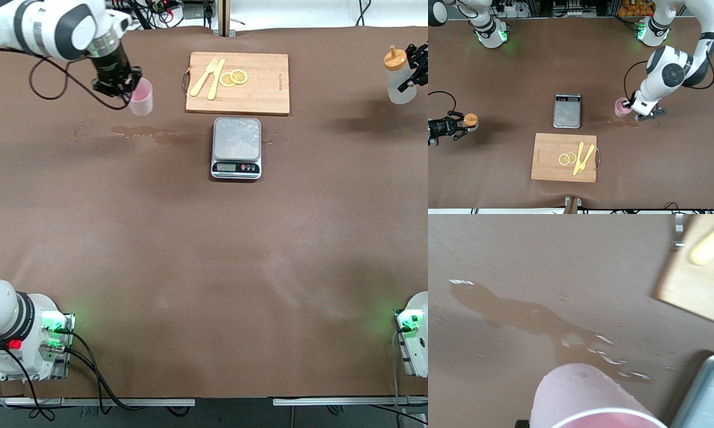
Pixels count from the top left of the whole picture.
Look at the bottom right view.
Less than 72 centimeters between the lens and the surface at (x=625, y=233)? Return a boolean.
True

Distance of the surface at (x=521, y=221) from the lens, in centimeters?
About 31.3 centimeters

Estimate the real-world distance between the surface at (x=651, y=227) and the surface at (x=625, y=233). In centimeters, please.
About 3.0 centimeters

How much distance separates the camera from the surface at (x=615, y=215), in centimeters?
About 32.7 centimeters

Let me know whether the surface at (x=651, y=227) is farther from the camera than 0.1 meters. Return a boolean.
True

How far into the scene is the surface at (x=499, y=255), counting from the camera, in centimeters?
About 31.6 centimeters

